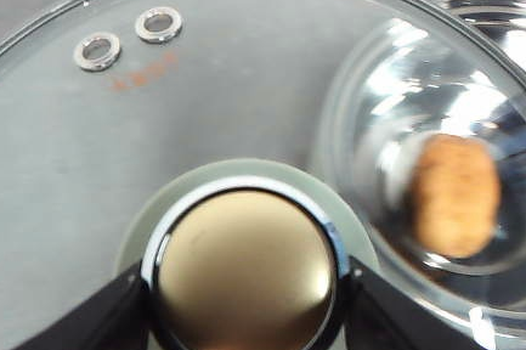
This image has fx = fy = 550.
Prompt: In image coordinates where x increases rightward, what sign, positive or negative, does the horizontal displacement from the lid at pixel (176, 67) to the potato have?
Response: positive

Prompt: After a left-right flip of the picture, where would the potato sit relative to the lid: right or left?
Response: left

